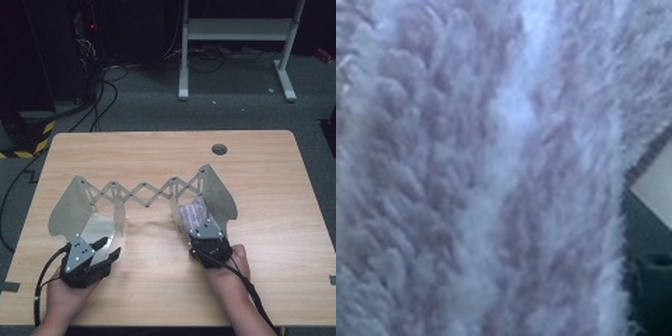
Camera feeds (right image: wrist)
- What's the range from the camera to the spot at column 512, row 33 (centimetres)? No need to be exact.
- 7 cm
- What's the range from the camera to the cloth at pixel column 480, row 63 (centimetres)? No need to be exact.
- 7 cm
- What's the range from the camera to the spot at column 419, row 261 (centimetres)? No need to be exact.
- 6 cm
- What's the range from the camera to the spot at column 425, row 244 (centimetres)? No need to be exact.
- 6 cm
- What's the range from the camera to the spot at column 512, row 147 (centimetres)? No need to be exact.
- 7 cm
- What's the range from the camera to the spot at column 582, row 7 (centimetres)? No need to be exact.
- 7 cm
